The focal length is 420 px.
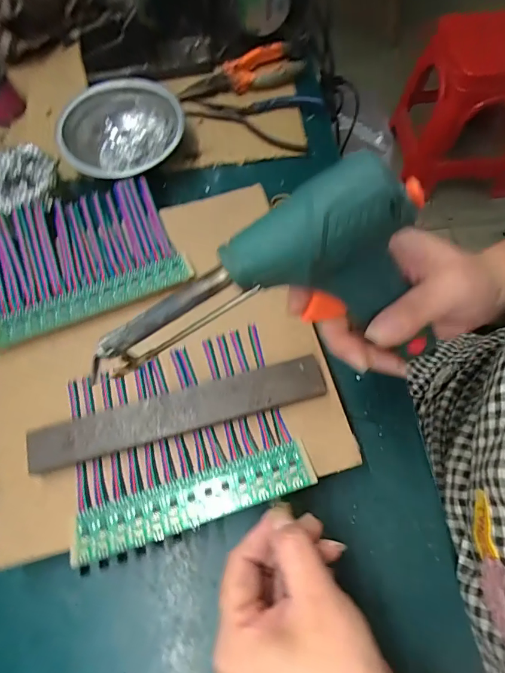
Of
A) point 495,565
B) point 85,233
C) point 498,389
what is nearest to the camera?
point 495,565

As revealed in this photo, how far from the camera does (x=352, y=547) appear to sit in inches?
11.96

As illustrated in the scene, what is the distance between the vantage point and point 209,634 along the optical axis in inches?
11.29

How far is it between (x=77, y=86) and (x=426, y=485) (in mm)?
550

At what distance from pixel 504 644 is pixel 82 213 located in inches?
16.93

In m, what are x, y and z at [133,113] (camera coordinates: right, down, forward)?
(-0.131, -0.245, 0.463)

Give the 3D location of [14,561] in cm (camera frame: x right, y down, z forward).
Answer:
(-15.5, 14.7, 27.6)

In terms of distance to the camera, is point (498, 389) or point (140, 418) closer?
point (498, 389)

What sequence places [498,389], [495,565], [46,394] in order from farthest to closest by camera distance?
[46,394] → [498,389] → [495,565]

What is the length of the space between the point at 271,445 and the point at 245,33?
45.9 cm

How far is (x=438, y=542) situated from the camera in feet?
1.003

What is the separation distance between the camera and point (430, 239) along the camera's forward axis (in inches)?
9.79

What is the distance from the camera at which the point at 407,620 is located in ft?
0.922

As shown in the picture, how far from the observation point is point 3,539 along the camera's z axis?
28.3cm

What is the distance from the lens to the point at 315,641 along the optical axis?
19.6 cm

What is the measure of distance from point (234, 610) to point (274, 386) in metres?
0.137

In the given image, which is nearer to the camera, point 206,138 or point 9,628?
point 9,628

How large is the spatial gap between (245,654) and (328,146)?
44.9 cm

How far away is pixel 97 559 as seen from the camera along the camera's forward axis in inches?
10.61

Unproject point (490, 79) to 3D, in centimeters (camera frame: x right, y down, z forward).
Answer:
(59.8, -64.6, 106.2)

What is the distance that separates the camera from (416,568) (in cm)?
29.8

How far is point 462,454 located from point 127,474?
237mm

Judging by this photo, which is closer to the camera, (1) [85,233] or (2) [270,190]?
(1) [85,233]
